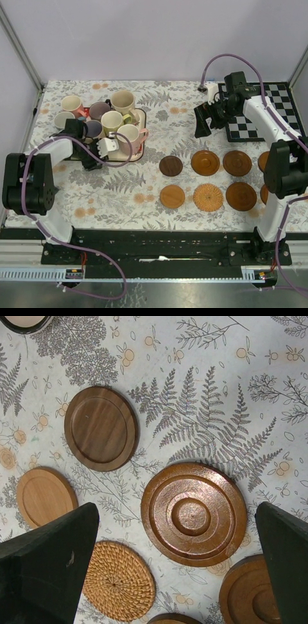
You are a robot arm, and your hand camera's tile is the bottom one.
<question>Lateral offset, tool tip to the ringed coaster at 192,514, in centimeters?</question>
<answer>Right: 1.5 centimeters</answer>
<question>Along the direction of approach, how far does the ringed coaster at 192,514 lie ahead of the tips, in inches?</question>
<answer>2.6 inches</answer>
